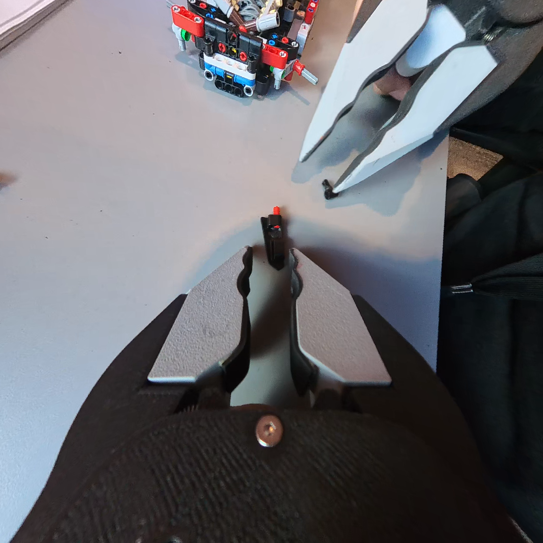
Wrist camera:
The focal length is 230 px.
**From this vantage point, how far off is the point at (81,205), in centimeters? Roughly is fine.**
14cm, roughly.

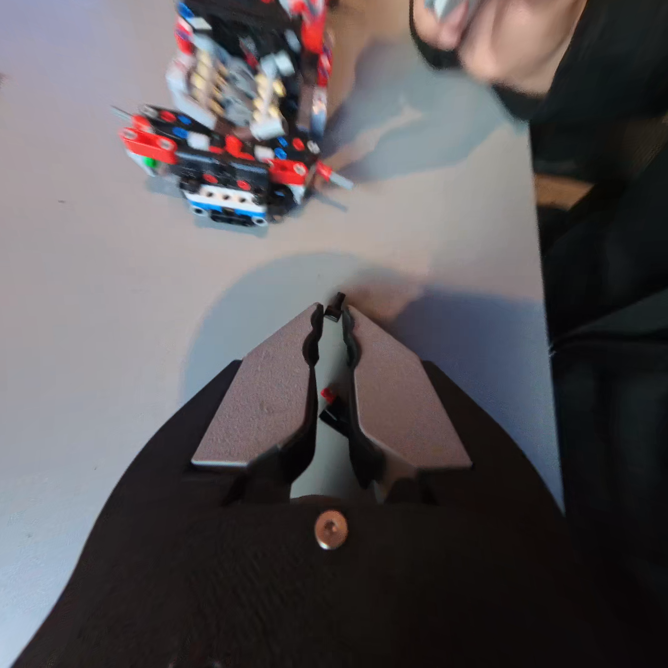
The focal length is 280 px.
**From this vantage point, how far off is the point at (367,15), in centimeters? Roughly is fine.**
21cm, roughly.

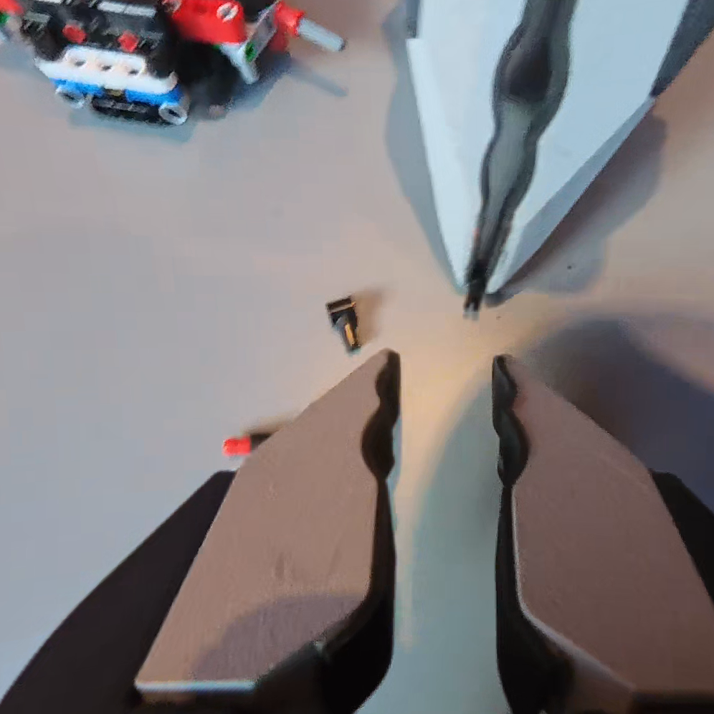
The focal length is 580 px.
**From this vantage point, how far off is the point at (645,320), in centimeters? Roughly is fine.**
17cm, roughly.

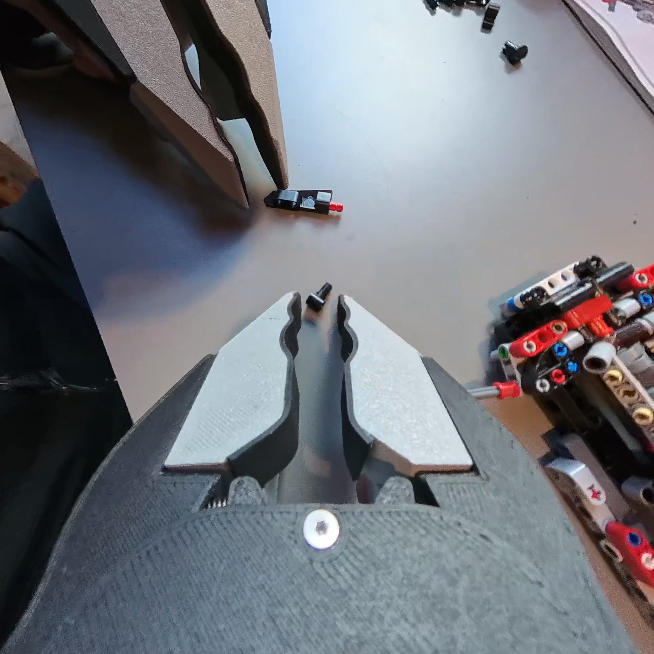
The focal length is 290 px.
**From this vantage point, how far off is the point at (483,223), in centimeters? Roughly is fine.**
17cm, roughly.

